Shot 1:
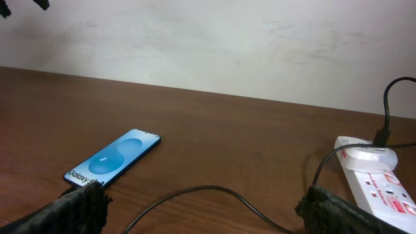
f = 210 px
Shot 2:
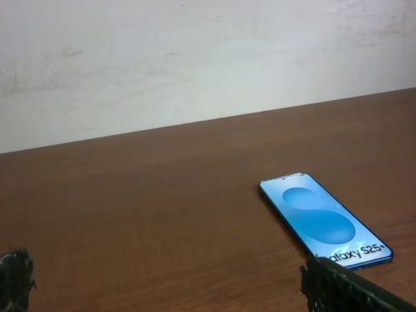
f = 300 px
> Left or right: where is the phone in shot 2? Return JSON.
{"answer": "right"}
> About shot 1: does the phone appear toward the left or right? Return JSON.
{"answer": "left"}
